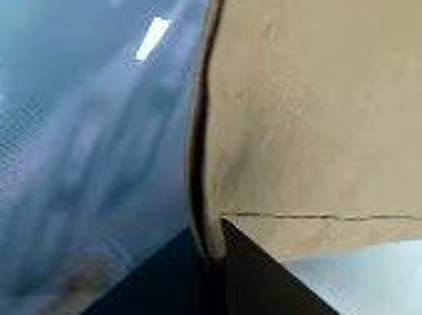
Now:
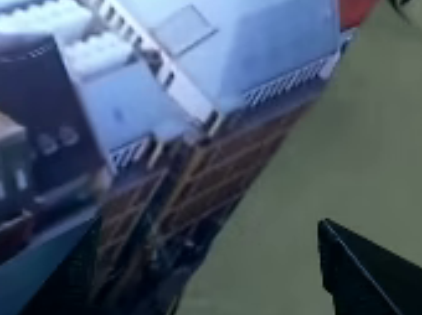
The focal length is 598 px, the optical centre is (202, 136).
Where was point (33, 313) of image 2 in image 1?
on the gripper
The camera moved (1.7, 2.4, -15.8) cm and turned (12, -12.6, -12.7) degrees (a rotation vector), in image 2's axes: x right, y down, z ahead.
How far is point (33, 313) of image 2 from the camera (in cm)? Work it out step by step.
Match in image 1: it moves with the camera, so can't triangulate
Depth ≈ 9.4 cm
